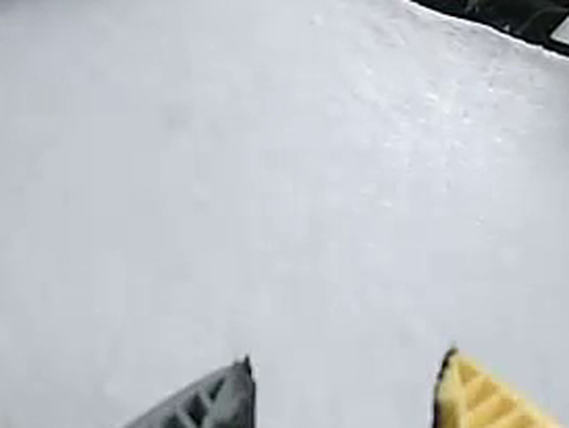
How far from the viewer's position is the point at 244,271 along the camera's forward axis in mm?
335

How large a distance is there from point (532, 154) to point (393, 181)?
0.071 meters

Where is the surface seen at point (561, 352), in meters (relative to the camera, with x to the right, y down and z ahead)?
(0.096, 0.048, 0.324)

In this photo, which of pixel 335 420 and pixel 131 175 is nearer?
pixel 335 420

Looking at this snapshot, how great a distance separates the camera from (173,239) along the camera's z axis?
0.342 meters

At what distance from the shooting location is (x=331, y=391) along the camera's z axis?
0.300m

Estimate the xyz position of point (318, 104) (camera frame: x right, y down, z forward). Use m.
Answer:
(0.015, -0.049, 0.416)

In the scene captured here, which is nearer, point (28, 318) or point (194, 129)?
point (28, 318)

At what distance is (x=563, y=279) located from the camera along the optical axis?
1.154 feet

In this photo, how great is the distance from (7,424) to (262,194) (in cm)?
13.3

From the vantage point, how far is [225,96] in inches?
16.26

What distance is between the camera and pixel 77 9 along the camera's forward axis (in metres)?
0.452

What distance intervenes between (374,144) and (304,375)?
0.429 ft

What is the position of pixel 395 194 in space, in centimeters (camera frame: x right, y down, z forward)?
(4.5, -0.8, 37.7)

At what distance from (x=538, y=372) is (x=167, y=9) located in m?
0.257

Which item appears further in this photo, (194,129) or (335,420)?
(194,129)

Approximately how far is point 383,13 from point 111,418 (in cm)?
28.2

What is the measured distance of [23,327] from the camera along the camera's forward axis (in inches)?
12.02

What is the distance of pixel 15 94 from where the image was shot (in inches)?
15.59

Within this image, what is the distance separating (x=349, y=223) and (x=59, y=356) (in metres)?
0.121

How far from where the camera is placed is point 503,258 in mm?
356
